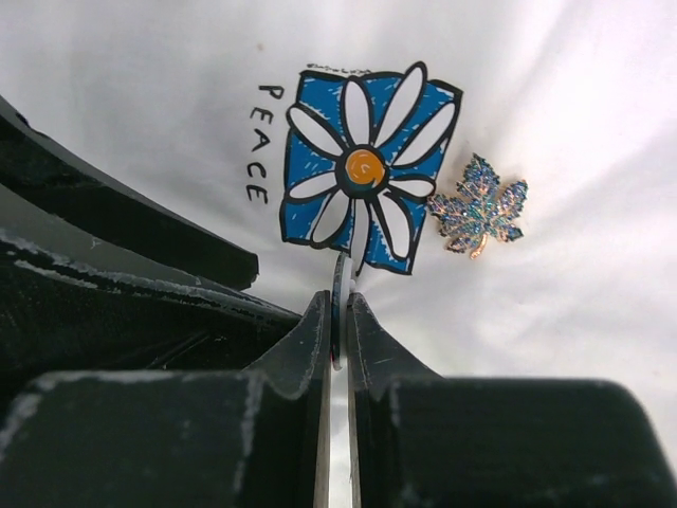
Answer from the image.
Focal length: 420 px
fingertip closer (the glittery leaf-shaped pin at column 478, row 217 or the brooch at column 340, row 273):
the brooch
